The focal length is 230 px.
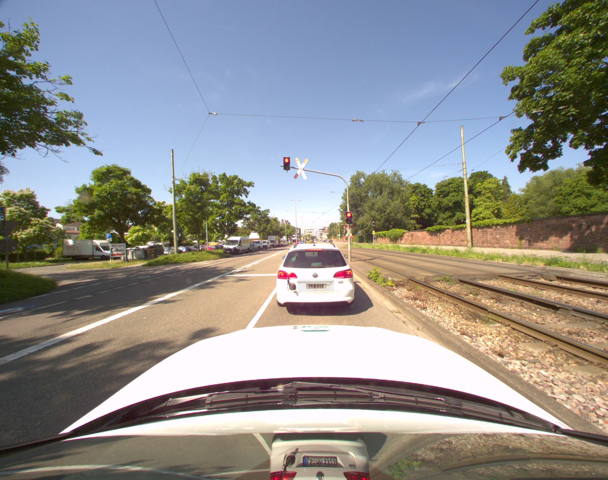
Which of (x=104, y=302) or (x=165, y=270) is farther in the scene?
(x=165, y=270)

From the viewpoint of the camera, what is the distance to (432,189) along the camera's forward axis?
252ft

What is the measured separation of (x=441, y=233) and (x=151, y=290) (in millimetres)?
27113

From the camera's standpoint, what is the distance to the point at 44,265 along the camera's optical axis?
86.6 feet

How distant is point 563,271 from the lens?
767cm

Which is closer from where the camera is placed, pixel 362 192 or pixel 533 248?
pixel 533 248

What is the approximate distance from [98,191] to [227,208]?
1613 centimetres

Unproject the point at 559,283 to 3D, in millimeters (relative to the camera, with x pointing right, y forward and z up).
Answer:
(7665, 6951, -1350)

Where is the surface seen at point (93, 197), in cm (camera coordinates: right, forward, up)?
(-1885, 1998, 356)

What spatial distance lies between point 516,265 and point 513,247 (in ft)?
30.5

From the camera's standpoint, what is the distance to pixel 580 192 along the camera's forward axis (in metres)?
47.8

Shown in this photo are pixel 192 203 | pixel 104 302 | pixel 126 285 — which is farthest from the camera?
pixel 192 203

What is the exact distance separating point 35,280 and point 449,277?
52.6ft

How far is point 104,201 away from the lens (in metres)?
22.1

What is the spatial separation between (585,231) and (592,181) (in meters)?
2.57

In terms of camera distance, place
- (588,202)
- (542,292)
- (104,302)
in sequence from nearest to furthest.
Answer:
(542,292)
(104,302)
(588,202)

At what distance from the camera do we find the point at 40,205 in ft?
98.8

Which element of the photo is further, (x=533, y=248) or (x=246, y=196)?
(x=246, y=196)

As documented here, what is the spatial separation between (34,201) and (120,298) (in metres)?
38.9

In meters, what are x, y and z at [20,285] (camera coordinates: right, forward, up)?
(-10.53, 8.33, -1.68)

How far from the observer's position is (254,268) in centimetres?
1304

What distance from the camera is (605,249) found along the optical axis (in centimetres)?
1129

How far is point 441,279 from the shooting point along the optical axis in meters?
7.81
